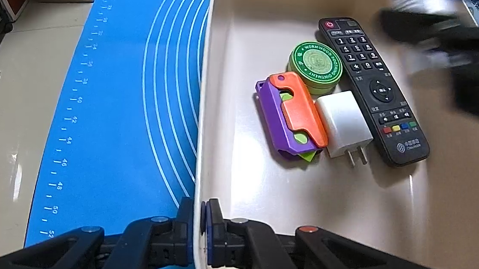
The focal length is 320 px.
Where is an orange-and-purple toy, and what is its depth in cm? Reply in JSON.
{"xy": [290, 118], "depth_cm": 23.2}
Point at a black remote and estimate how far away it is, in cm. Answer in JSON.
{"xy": [371, 88], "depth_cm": 24.6}
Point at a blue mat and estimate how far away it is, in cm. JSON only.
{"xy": [114, 63], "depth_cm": 28.4}
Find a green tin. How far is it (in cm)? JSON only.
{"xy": [315, 67], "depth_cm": 25.8}
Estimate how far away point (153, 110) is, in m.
0.261
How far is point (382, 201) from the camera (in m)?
0.222
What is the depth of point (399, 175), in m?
0.230
